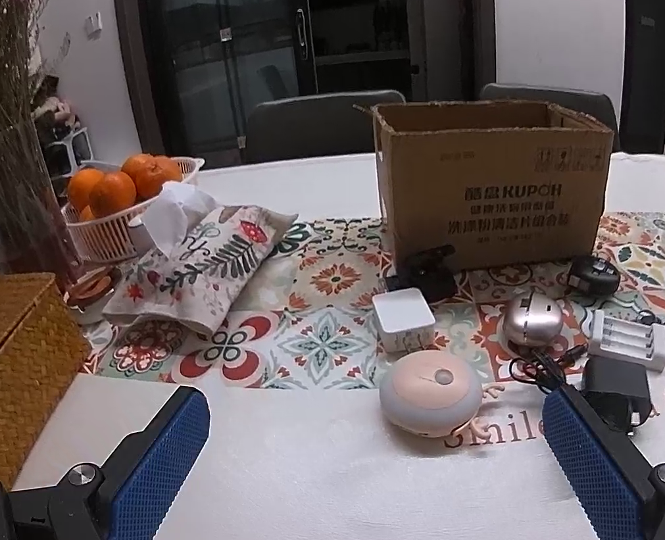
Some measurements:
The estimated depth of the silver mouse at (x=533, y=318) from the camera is 0.287m.
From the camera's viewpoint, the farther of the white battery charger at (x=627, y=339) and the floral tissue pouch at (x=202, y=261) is the floral tissue pouch.
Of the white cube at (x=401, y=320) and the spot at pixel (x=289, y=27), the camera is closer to the white cube at (x=401, y=320).
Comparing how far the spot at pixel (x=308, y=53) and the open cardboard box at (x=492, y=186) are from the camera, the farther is the spot at pixel (x=308, y=53).
